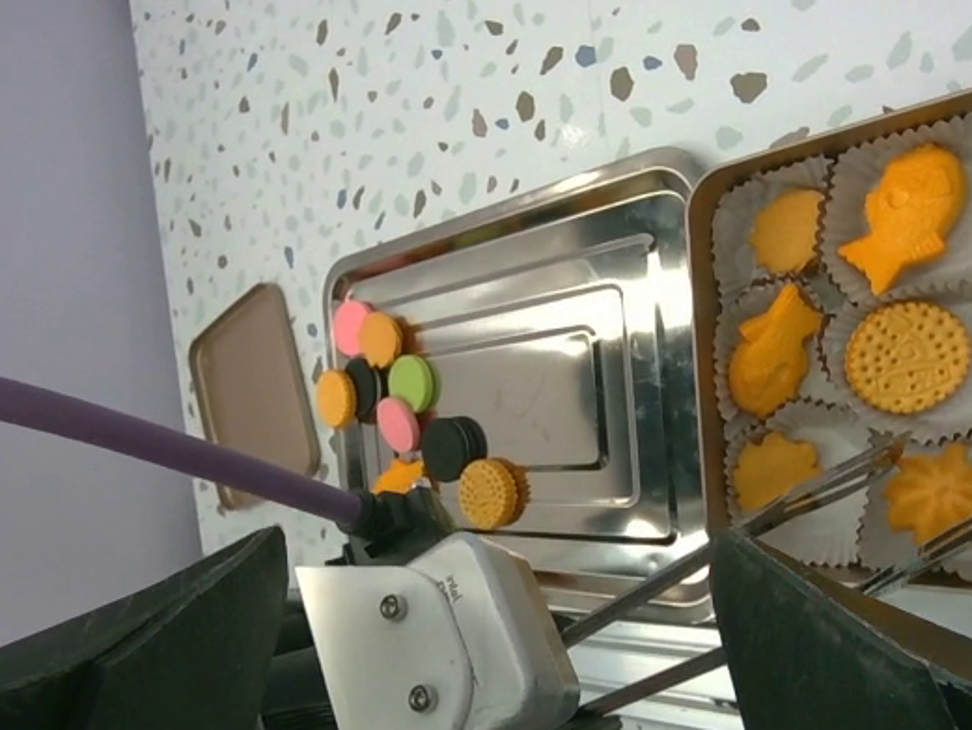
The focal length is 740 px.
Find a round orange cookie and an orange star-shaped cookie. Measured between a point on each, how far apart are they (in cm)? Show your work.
Round orange cookie: at (909, 355), depth ≈ 30.8 cm
Orange star-shaped cookie: at (943, 490), depth ≈ 30.1 cm
Gap across the image ≈ 5.7 cm
Depth gap = 30.8 − 30.1 = 0.7 cm
Total distance = √(gap across the image² + depth gap²) = √(5.7² + 0.7²) = 5.7 cm
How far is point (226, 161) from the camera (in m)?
0.71
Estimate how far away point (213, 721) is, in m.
0.11
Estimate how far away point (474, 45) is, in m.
0.48
